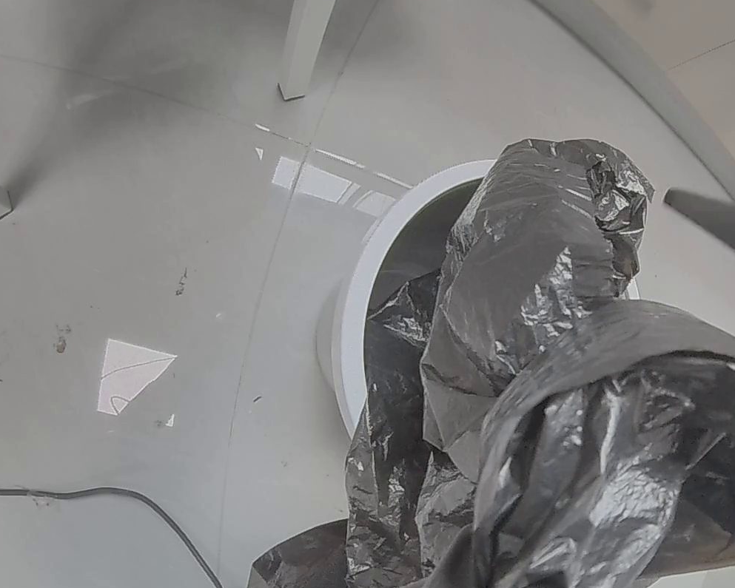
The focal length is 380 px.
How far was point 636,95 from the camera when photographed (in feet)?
2.081

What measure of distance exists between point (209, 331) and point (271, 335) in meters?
0.063

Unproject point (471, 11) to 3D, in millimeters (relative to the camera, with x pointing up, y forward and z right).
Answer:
(449, 517, 133)

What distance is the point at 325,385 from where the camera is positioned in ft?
1.371

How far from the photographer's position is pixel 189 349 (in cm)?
38.3

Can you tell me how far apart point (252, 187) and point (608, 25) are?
639mm

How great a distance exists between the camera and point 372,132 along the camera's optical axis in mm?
458

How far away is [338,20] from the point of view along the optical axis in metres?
0.455

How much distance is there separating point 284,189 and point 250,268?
9.2 cm

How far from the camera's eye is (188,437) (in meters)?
0.373

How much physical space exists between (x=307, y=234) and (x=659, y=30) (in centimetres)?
63.5

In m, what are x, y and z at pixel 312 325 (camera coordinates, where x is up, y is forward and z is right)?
(-0.033, 0.421, -0.059)

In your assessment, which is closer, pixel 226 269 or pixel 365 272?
pixel 365 272

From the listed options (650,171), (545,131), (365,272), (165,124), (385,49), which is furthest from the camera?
(650,171)

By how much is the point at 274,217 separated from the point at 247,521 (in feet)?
1.053

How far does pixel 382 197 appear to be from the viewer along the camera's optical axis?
0.455 meters

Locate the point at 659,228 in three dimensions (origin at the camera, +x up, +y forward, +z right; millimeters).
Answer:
(151, 618, 576)

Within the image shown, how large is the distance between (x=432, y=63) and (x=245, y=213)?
0.320 metres

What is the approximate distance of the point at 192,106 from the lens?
15.82 inches

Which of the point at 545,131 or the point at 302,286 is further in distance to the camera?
the point at 545,131

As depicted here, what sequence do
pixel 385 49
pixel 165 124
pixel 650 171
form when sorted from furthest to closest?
pixel 650 171 → pixel 385 49 → pixel 165 124

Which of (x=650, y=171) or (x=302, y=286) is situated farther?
(x=650, y=171)

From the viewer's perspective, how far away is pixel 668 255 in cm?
62.1
